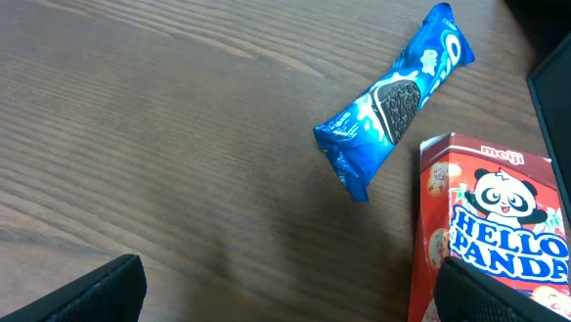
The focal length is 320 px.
> Which of the spot at <323, 42> and the spot at <39, 175> is the camera farther from?
(A) the spot at <323, 42>
(B) the spot at <39, 175>
(A)
> Can you see whether the spot at <223, 202> or the spot at <451, 168> is farther from the camera?
(A) the spot at <223, 202>
(B) the spot at <451, 168>
(A)
> The spot at <376, 256> and the spot at <380, 44>: which of them is farther from the lens?
(A) the spot at <376, 256>
(B) the spot at <380, 44>
(B)
> Could you estimate how far the spot at <227, 265> is from the camera?
(A) 35.6 cm
(B) 17.9 cm
(C) 4.5 cm
(D) 9.0 cm
(B)
> What's the spatial distance between the spot at <380, 44> and the spot at <451, 168>?
(A) 16.9 cm
(B) 10.0 cm
(C) 48.1 cm
(D) 28.5 cm
(A)
